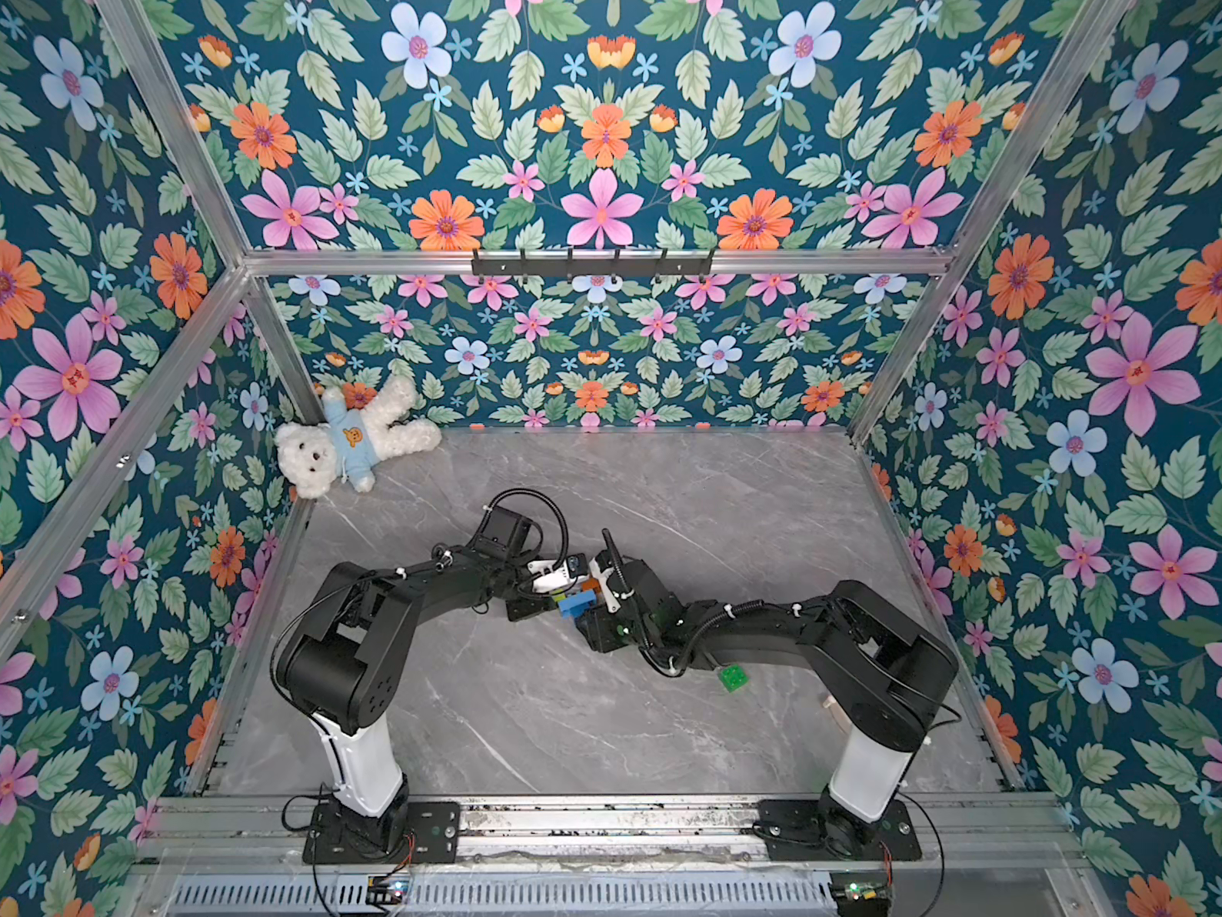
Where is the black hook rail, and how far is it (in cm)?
(664, 265), 93.0 cm
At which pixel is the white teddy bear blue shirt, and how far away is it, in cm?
(346, 447), 109.6 cm
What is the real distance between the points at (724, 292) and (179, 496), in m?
0.953
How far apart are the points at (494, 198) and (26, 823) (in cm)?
97.1
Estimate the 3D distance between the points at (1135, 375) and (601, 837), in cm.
87.8
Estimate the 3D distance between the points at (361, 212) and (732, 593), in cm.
88.7
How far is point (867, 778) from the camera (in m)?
0.590
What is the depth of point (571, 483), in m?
1.143
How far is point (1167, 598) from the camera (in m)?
0.642
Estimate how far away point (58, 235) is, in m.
0.638
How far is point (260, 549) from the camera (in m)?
1.049
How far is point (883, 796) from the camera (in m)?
0.593
